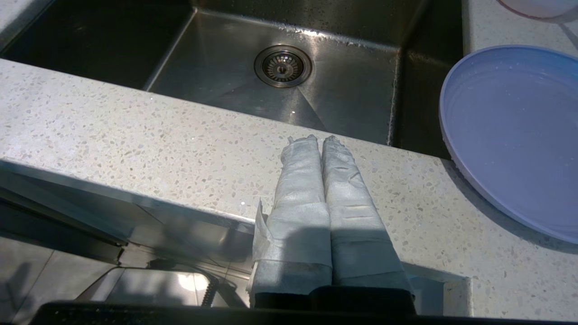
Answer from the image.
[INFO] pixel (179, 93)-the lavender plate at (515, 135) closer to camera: the lavender plate at (515, 135)
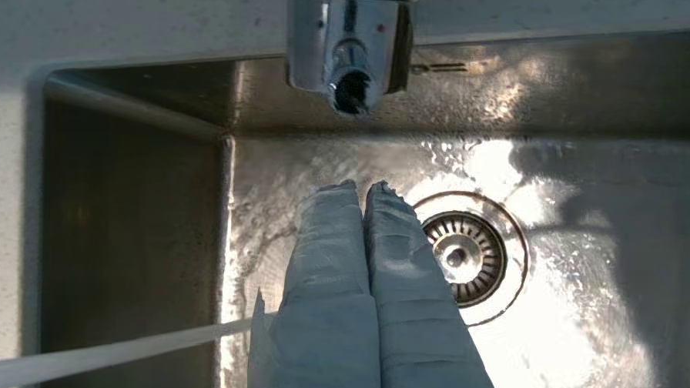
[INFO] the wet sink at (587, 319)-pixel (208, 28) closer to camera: pixel (208, 28)
